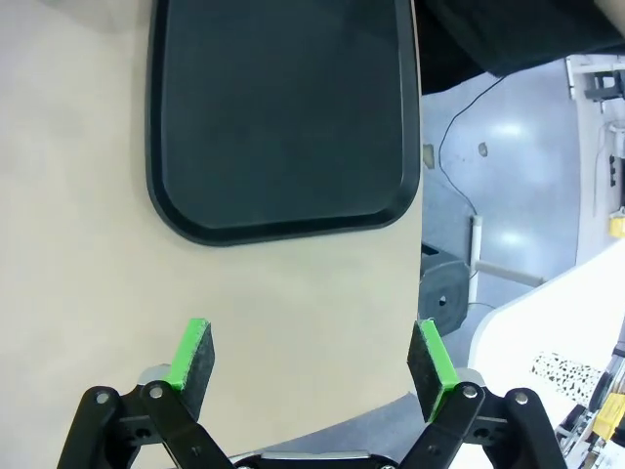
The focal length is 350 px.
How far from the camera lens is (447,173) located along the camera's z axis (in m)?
1.589

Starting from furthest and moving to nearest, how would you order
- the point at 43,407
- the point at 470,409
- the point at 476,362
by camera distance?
the point at 476,362 → the point at 43,407 → the point at 470,409

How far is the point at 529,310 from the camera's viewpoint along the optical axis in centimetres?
57.8

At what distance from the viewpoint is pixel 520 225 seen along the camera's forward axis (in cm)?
196.9

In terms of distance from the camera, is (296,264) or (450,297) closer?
(296,264)

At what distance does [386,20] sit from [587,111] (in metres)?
3.345

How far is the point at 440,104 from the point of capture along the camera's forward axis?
59.67 inches

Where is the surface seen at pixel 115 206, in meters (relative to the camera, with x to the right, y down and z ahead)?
(-0.155, -0.029, 0.247)

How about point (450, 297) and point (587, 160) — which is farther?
point (587, 160)

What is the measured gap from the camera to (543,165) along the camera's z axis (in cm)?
203.5

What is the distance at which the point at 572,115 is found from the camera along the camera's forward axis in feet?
7.303

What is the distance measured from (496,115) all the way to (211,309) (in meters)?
1.981

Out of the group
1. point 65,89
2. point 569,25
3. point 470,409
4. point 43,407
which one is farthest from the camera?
point 569,25

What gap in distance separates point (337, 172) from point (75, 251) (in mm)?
241

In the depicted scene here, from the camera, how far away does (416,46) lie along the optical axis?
339mm

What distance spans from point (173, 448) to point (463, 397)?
0.079 meters

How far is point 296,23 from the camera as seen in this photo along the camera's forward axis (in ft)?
0.927

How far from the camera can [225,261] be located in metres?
0.296

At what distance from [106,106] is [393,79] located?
0.277 meters

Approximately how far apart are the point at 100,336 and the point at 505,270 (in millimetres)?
1731

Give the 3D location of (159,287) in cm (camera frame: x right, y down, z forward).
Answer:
(-12.8, 3.7, 27.4)

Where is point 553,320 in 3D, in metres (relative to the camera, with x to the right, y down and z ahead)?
(0.529, 0.170, 0.643)

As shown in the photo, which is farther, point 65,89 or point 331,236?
point 331,236
